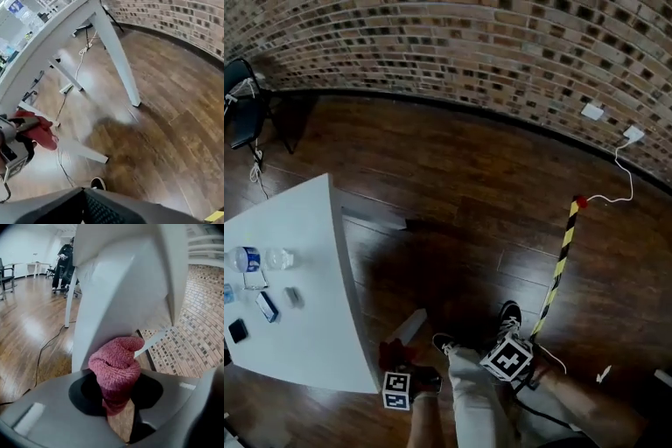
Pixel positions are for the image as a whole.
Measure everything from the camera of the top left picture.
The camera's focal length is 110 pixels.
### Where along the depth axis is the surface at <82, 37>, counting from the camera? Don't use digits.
two hundred thirty-one centimetres

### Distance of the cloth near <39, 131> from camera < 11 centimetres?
nope

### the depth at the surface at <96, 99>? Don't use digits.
one hundred fourteen centimetres

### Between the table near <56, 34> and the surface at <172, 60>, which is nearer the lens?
the table near <56, 34>

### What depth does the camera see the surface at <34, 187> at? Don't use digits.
eighty-nine centimetres

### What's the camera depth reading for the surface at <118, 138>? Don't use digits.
eighty-four centimetres

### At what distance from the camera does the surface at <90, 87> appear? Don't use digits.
one hundred twenty-eight centimetres

